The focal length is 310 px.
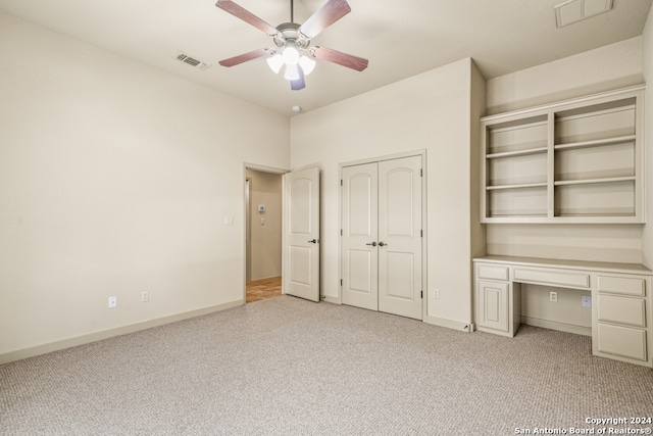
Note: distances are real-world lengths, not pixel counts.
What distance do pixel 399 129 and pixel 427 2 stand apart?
1.65m

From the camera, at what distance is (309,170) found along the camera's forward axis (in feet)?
16.3

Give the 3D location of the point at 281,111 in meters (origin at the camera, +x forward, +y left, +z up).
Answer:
(5.23, 0.76, 1.78)

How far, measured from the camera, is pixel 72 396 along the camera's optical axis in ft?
7.25

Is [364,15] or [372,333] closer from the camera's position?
[364,15]

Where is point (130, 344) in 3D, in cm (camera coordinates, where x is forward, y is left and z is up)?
(317, 199, -128)

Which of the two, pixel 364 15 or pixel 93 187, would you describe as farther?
pixel 93 187

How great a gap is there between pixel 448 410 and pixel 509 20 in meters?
3.30

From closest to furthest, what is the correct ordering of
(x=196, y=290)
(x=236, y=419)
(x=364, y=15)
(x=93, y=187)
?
(x=236, y=419)
(x=364, y=15)
(x=93, y=187)
(x=196, y=290)

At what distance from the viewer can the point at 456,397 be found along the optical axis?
2176mm

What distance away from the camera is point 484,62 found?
11.8 feet

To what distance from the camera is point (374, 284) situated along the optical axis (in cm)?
436

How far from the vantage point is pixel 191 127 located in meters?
4.13

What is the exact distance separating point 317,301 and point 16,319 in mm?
3381

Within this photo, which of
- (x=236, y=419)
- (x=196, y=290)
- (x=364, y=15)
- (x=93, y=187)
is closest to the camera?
(x=236, y=419)

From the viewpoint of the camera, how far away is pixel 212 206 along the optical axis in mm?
4344

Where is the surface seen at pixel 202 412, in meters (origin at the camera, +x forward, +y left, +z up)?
(2.03, 0.80, -1.26)

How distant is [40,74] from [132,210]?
1.51m

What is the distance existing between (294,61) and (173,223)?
8.37 feet

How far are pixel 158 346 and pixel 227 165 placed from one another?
8.14 feet

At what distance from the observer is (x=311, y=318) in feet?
13.3

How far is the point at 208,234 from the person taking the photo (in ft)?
14.1

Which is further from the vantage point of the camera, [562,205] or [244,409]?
[562,205]
